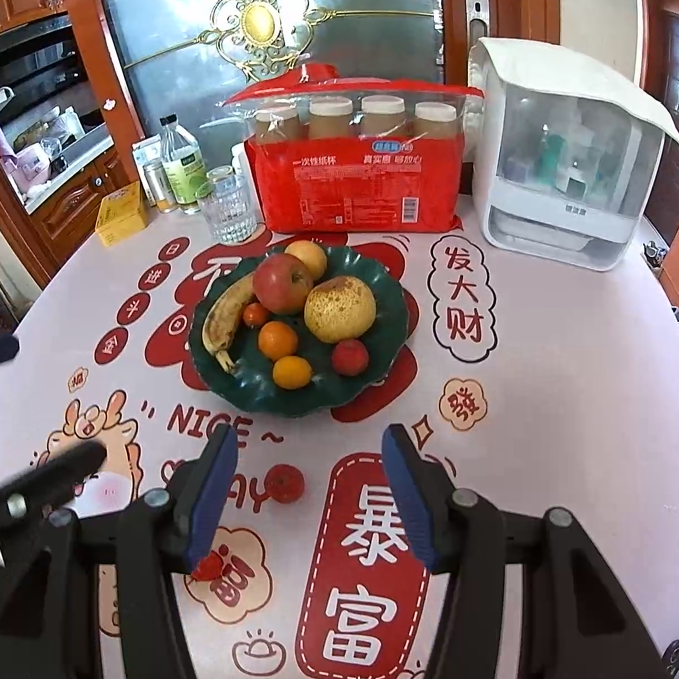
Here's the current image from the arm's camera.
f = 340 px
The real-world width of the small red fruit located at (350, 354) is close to 0.034 m.
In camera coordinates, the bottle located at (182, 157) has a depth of 0.492 m.
